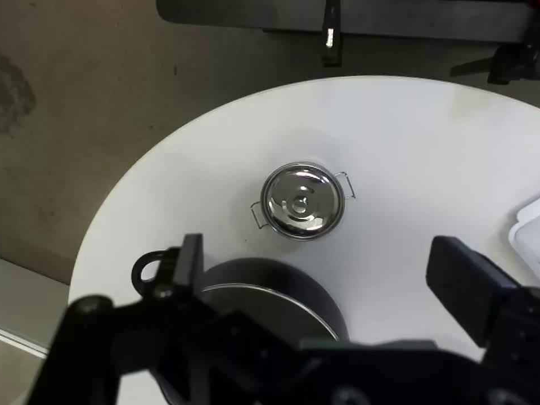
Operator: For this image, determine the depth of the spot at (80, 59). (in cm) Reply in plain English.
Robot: The spot at (80, 59) has a depth from the camera of 145.0 centimetres.
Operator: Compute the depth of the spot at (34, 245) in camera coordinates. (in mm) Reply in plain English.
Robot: The camera sees the spot at (34, 245) at a depth of 1746 millimetres.
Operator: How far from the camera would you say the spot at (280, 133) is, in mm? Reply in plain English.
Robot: The camera is separated from the spot at (280, 133) by 536 millimetres.
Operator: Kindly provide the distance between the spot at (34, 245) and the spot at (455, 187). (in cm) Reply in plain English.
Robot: The segment joining the spot at (34, 245) and the spot at (455, 187) has a length of 177.5 centimetres.
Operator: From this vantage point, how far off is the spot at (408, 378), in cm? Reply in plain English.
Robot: In camera coordinates, the spot at (408, 378) has a depth of 9.1 centimetres.
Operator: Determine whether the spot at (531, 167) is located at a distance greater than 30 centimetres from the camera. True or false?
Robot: True
